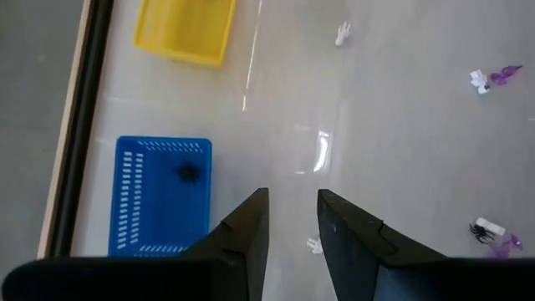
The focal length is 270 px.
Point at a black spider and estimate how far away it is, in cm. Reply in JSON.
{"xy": [483, 235], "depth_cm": 37.5}
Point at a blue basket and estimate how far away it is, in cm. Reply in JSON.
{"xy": [160, 204], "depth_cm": 36.7}
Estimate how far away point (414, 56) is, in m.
0.39
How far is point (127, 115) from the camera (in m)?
0.38
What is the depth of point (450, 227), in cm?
37.7
